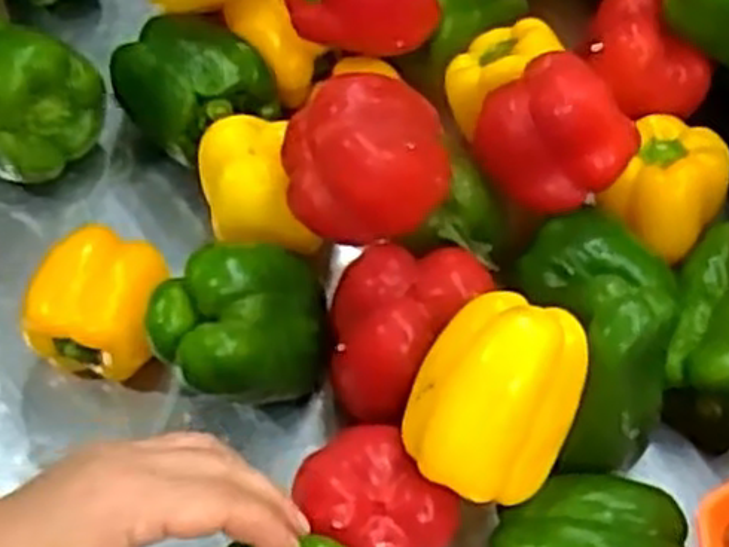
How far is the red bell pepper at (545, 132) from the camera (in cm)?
57.7
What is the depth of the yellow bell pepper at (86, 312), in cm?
57.1
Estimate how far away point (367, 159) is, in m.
0.521
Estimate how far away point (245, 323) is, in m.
0.516
